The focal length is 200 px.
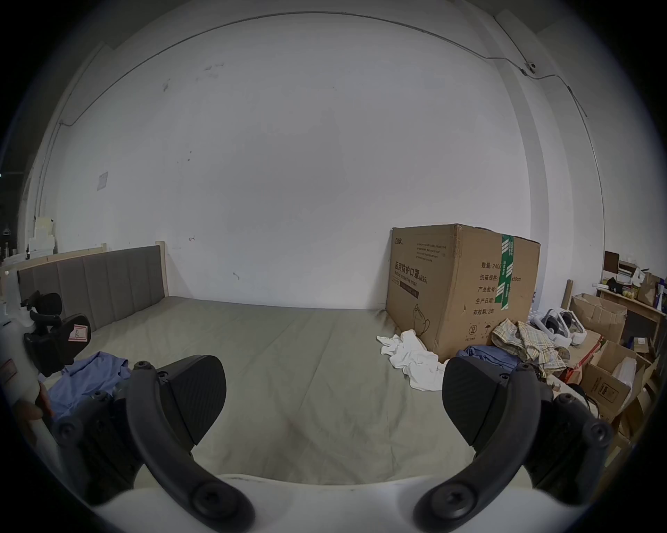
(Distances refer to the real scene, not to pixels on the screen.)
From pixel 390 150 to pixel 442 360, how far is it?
1.138 meters

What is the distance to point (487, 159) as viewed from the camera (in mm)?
1052

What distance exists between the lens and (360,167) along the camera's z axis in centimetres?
105.4

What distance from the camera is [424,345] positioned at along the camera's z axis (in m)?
0.655

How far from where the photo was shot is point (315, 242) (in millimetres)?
1114

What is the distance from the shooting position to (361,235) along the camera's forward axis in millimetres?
1121

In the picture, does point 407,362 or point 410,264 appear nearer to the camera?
point 407,362

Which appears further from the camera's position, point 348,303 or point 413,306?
point 348,303

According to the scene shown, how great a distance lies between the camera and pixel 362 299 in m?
1.180

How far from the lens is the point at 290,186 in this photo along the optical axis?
105.4 cm

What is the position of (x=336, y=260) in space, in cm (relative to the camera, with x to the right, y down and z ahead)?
(1.6, -3.7, 113.7)

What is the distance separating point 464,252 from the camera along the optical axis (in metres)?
0.526

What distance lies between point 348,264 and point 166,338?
1003 mm

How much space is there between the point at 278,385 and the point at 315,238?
0.803 m

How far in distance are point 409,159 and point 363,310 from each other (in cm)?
97.7

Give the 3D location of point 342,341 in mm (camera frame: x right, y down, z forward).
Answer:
(37, 302, 770)

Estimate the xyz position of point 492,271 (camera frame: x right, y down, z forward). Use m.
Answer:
(0.550, 0.015, 0.540)

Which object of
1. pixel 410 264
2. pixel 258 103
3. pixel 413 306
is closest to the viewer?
pixel 413 306

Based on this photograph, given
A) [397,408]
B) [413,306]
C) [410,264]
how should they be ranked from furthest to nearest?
1. [410,264]
2. [413,306]
3. [397,408]

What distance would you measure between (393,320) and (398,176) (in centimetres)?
84.3

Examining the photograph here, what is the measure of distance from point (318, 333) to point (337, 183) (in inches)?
31.98

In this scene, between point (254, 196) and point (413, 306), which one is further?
point (254, 196)

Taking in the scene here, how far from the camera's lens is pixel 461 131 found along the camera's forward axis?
1.014 metres
